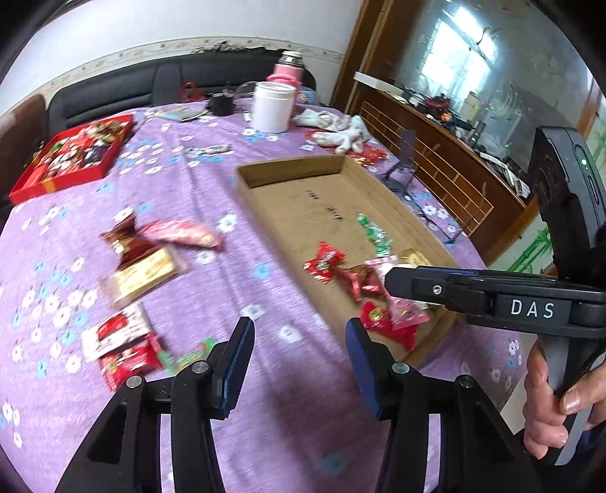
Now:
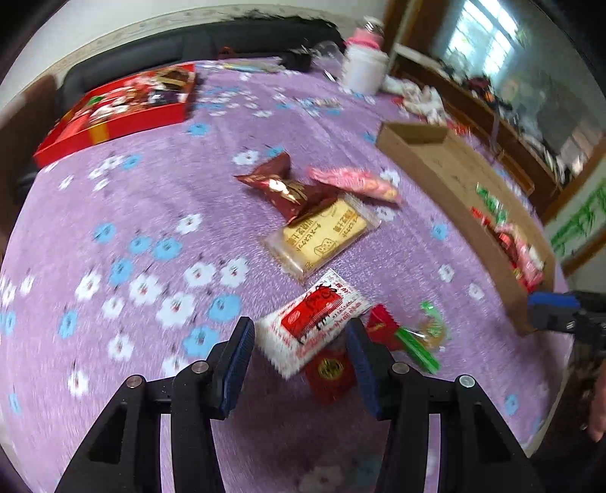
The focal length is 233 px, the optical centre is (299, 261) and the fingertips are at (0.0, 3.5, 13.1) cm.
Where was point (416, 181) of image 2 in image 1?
[254, 223]
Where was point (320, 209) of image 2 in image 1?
[143, 256]
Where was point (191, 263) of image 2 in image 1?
[73, 290]
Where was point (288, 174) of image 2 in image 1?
[133, 230]
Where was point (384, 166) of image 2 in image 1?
[227, 211]
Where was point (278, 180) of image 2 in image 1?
[115, 237]
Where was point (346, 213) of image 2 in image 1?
[160, 260]
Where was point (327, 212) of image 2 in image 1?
[147, 259]
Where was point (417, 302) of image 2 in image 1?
[203, 336]
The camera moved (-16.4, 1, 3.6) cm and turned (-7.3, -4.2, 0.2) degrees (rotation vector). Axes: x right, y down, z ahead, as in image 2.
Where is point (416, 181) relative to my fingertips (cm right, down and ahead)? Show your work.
Same point in image 1: (254, 223)
Lens distortion: too large to triangulate
Depth by eye: about 23.0 cm
Right of the camera: about 13.4 cm
Down from the camera: about -9.0 cm
Offset = (right, down, depth) - fingertips = (13.4, -9.0, 23.0) - (0.0, 3.5, 13.1) = (13.4, -12.5, 9.9) cm
Between the fingers? no
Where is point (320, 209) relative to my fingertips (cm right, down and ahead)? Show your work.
Same point in image 1: (143, 256)
Lens distortion: too large to triangulate
Depth by eye: about 17.7 cm
Right of the camera = (x - centre x) * depth / focal length = (320 - 299) * 17.7 / 233 = 1.6 cm
Down from the camera = (y - centre y) * depth / focal length = (209 - 261) * 17.7 / 233 = -4.0 cm
Offset = (right, down, depth) - fingertips = (1.6, -4.0, 17.7) - (0.0, 3.5, 13.1) = (1.6, -7.5, 4.6) cm
Between the fingers? no
